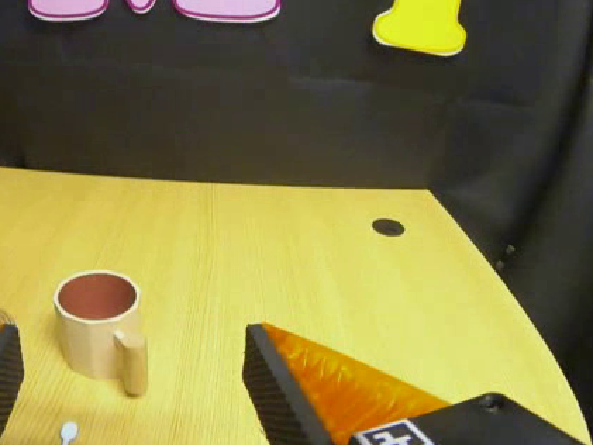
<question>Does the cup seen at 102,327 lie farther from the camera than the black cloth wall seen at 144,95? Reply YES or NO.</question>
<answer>NO</answer>
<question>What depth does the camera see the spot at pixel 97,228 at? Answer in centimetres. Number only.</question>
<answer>59.4</answer>
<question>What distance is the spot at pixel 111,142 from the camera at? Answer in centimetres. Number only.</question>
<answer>67.3</answer>
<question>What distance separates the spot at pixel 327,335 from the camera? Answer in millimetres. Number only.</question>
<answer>490</answer>
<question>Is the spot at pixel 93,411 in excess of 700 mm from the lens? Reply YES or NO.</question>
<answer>NO</answer>
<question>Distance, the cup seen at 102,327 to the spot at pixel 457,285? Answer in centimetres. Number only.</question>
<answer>45.2</answer>
